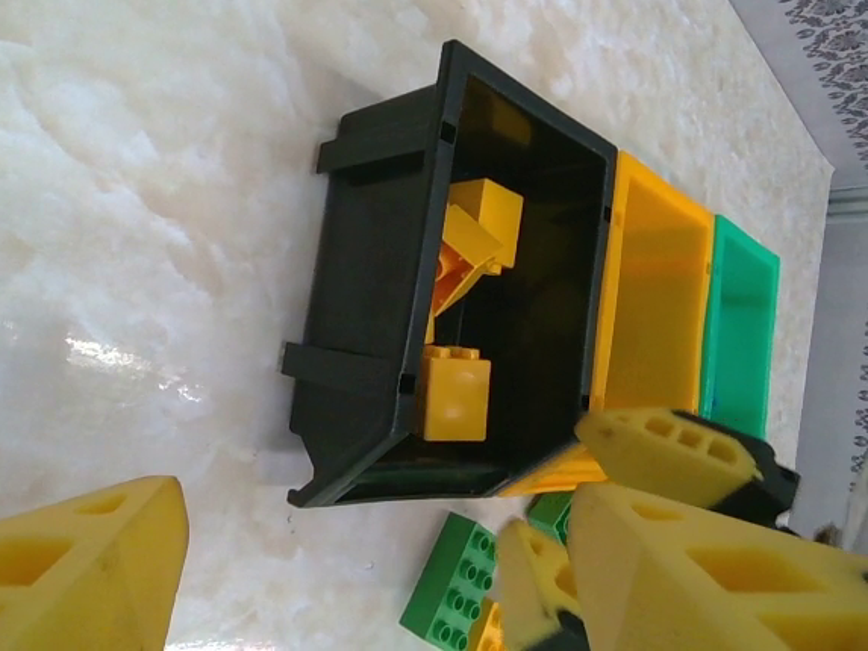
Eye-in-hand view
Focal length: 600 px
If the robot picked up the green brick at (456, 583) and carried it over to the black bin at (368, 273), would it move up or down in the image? up
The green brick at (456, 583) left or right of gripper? right
